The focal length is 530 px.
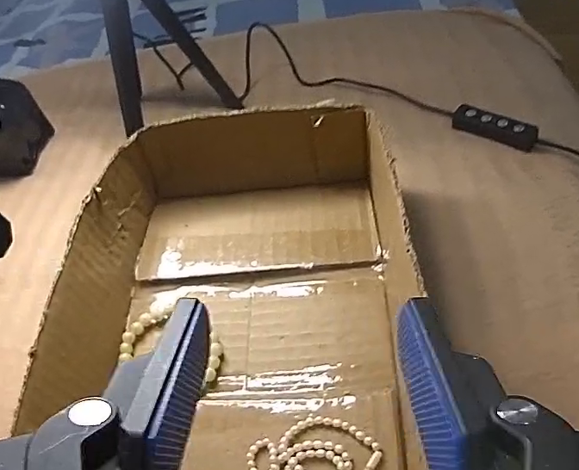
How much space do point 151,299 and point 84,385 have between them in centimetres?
7.6

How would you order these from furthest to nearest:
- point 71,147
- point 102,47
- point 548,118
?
1. point 102,47
2. point 71,147
3. point 548,118

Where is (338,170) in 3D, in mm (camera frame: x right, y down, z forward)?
(33, -44, 355)

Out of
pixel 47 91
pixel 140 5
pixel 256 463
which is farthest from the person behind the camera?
pixel 140 5

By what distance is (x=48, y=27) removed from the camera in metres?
0.735

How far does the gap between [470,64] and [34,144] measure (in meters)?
0.420

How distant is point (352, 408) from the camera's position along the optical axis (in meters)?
0.247

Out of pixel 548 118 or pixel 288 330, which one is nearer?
pixel 288 330

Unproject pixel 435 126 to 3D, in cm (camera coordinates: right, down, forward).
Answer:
(11.5, -8.4, 40.0)

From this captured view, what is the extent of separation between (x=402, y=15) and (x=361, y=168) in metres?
0.296

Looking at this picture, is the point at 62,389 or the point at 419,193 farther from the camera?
the point at 419,193

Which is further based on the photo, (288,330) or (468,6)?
(468,6)

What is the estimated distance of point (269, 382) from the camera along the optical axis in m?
0.265

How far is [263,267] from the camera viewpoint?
0.317m

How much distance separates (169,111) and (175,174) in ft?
0.469

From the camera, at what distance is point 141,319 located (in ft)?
0.988

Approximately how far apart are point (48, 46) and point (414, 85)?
0.531 meters

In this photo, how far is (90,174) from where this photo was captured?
0.428 metres

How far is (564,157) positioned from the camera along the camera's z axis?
13.93 inches

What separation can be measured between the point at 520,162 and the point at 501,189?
0.118 feet

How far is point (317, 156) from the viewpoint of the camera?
1.147 feet

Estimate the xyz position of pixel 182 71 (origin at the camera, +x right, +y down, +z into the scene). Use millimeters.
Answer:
(-111, -166, 516)

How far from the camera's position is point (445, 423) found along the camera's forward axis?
0.082 m
